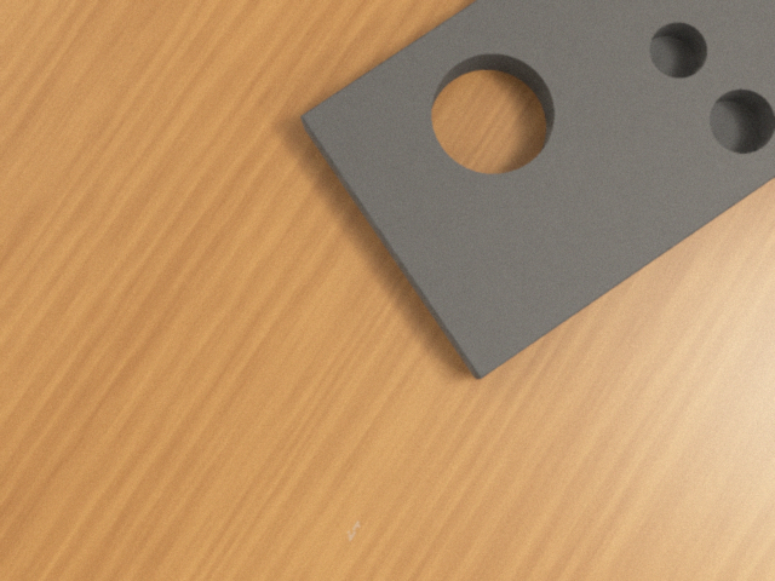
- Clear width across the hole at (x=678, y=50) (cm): 1.6 cm
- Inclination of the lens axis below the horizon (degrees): 85 degrees
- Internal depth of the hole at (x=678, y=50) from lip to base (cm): 1.1 cm
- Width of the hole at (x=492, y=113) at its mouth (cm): 3.4 cm
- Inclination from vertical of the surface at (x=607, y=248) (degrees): 90 degrees
